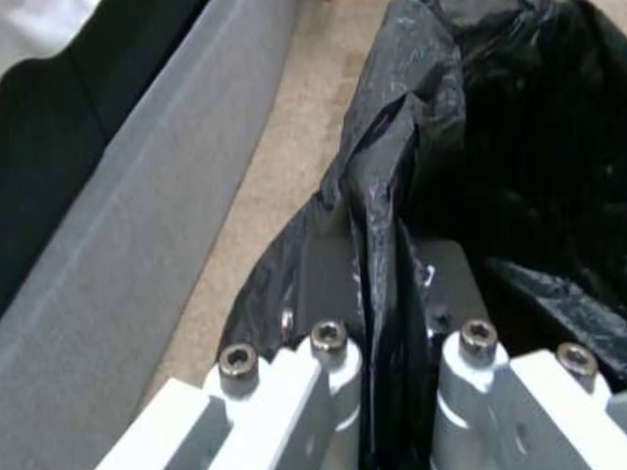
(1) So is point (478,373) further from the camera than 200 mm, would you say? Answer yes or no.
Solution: no
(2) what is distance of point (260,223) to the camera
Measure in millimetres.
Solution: Looks like 688 mm.
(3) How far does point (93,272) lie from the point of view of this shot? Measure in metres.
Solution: Estimated at 0.453 m.
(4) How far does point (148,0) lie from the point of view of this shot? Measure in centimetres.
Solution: Roughly 56.4 cm from the viewpoint.
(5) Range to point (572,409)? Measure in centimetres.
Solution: I'd say 6.9 cm.
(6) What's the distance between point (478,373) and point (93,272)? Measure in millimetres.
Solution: Estimated: 443 mm.
